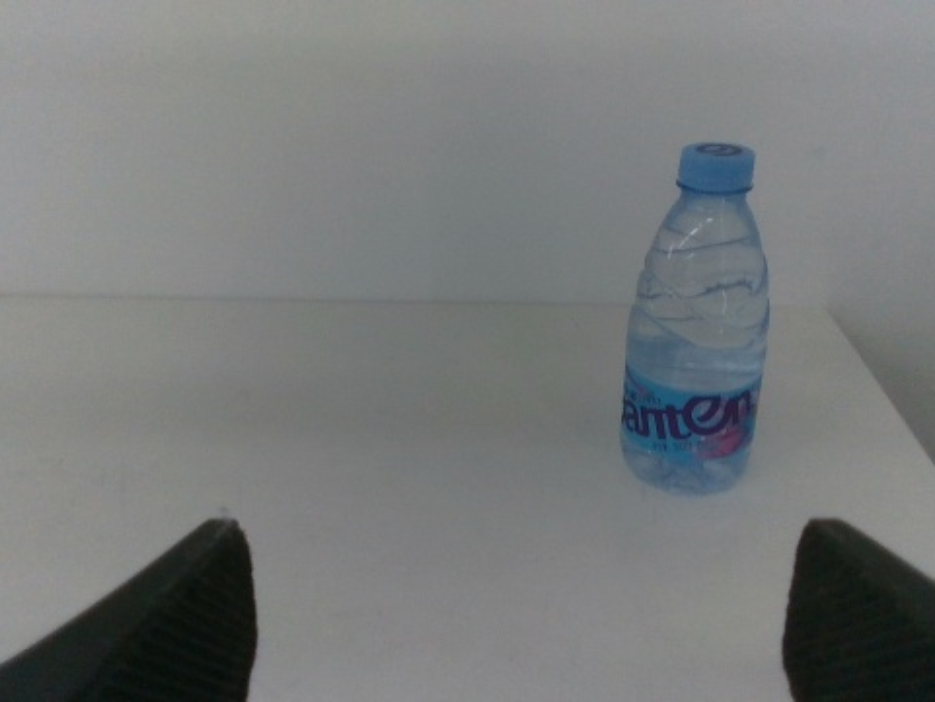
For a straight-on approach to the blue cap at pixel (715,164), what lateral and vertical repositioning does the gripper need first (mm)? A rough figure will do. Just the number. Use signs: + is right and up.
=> [+96, +14]
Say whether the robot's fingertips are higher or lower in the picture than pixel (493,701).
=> Higher
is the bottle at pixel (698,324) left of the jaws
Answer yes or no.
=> No
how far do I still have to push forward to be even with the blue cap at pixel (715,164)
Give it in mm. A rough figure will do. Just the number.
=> 284
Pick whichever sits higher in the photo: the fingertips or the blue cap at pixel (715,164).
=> The blue cap at pixel (715,164)
